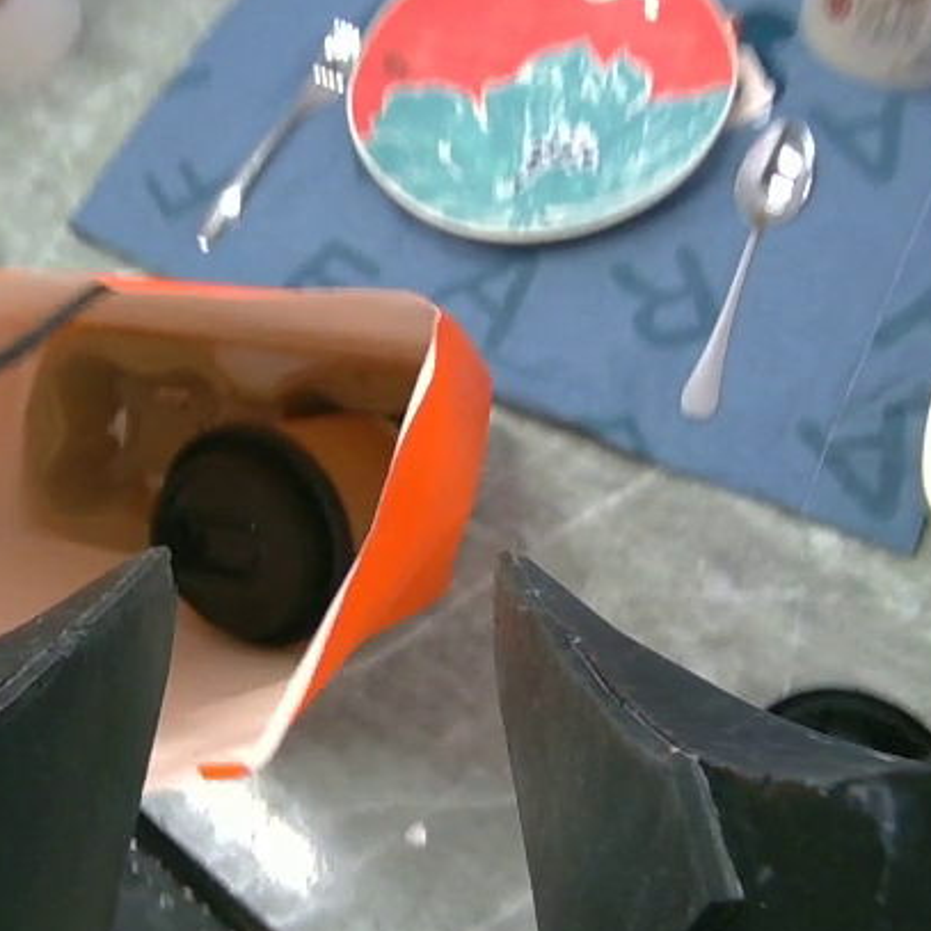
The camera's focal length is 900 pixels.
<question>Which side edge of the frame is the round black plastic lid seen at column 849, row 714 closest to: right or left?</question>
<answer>Right</answer>
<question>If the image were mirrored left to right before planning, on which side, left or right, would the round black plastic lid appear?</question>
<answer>Left</answer>
